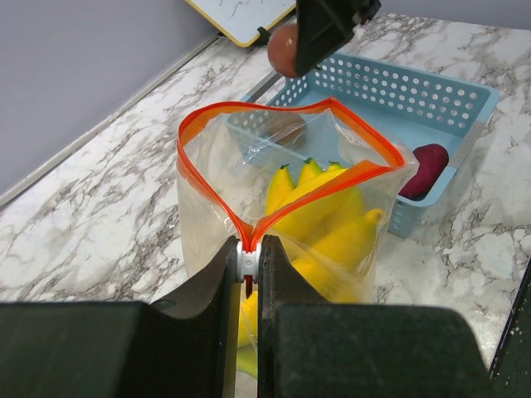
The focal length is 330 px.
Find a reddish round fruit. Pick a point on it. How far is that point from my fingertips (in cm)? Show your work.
Where the fingertips would meet: at (252, 243), depth ≈ 14.9 cm
Reddish round fruit: at (283, 41), depth ≈ 36.2 cm
Forward = object depth - fingertip depth = 36.2 - 14.9 = 21.3 cm
Right of the fingertips ≈ 2.4 cm
Down from the fingertips ≈ -20.0 cm
Total distance = √(forward² + right² + down²) = √(21.3² + 2.4² + (-20.0)²) = 29.3 cm
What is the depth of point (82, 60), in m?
0.598
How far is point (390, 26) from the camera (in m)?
0.669
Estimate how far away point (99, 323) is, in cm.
3.2
